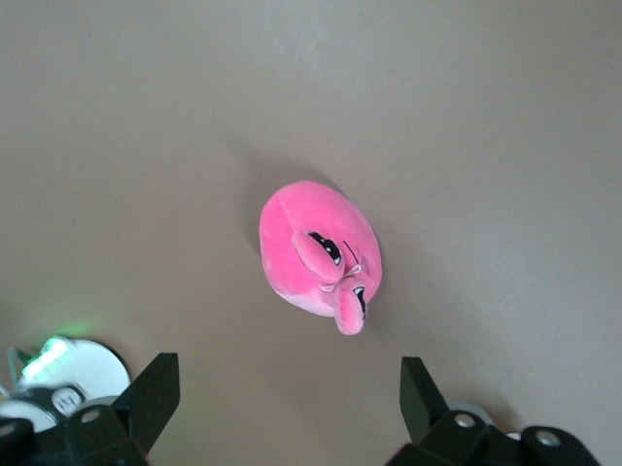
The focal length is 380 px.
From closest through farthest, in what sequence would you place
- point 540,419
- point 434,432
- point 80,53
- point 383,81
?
1. point 434,432
2. point 383,81
3. point 80,53
4. point 540,419

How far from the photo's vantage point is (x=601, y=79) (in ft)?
1.52

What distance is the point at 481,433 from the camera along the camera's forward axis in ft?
0.33

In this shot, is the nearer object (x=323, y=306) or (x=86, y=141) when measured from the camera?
(x=323, y=306)

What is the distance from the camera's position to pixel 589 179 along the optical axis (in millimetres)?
494

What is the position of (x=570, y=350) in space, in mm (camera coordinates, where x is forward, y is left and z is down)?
(558, -384, 170)

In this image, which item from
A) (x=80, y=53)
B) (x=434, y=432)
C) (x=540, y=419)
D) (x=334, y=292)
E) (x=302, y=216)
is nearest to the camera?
(x=434, y=432)

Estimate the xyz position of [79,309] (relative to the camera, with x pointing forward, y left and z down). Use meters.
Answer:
(0.640, 0.402, 0.124)

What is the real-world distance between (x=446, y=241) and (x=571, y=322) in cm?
22.3

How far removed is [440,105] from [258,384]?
51.9cm

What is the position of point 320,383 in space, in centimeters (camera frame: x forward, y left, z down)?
(62.3, -1.1, 24.4)

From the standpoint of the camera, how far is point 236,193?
1.823ft

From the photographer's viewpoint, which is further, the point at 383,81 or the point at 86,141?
the point at 86,141

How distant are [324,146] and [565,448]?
18.48 inches

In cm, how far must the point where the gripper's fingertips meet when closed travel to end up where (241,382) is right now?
52.2

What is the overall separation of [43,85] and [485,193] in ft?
2.15

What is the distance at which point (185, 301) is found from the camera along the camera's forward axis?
612 mm

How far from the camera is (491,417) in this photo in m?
0.60

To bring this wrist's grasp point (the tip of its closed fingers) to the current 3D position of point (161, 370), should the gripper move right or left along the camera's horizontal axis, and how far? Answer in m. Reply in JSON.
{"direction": "left", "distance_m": 0.044}

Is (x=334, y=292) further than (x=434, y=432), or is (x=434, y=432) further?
(x=334, y=292)

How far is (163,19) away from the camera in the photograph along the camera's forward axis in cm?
50.5

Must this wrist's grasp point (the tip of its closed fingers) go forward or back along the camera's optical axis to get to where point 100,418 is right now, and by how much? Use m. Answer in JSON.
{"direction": "back", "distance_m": 0.061}

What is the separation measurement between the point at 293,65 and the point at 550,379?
0.60 meters

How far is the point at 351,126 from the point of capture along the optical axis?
1.682 ft

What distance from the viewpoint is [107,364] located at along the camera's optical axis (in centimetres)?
64.3

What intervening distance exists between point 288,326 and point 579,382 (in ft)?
1.49

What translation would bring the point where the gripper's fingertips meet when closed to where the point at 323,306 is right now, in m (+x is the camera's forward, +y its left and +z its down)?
(0.270, -0.021, 0.017)
